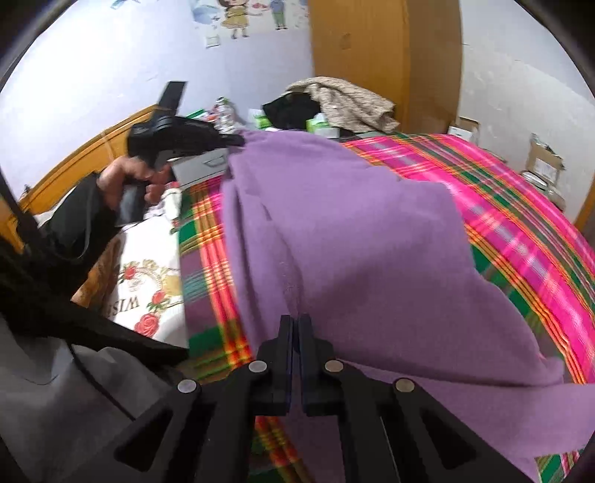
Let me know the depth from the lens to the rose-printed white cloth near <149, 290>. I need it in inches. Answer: 23.1 in.
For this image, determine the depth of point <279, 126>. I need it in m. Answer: 0.870 m.
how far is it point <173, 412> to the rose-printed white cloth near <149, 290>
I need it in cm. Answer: 67.2 cm.
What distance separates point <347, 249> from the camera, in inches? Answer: 7.1 in.
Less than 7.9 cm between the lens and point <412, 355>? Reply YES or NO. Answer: NO.
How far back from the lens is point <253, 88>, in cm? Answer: 115.0 cm.
